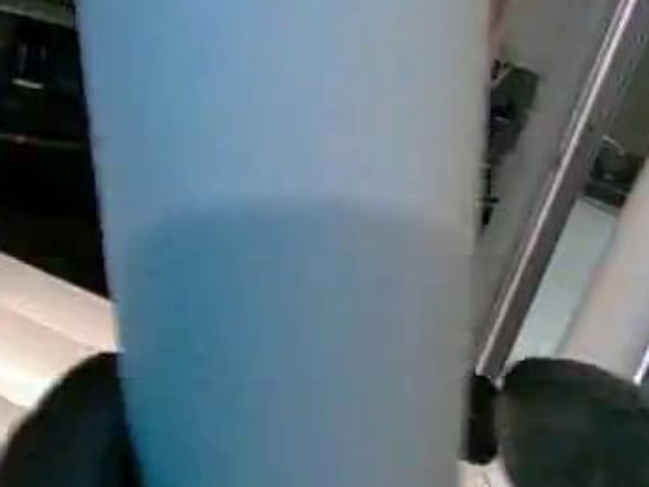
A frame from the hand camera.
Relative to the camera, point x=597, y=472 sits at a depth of 7.7 cm.
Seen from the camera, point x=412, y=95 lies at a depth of 7.5 cm.
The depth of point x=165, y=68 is 7.1 cm.
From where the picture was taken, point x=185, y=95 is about 7.0 cm away.
